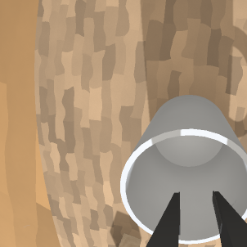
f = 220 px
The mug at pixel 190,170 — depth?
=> Roughly 19.7 centimetres.
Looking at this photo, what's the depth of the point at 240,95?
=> Roughly 17.7 centimetres.
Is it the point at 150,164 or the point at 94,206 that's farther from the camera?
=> The point at 94,206.
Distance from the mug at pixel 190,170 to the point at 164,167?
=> Roughly 2.6 centimetres.
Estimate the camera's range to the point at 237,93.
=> Roughly 17.7 centimetres.
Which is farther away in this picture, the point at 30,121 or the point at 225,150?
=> The point at 30,121.
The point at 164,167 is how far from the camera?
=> Roughly 19.3 centimetres.
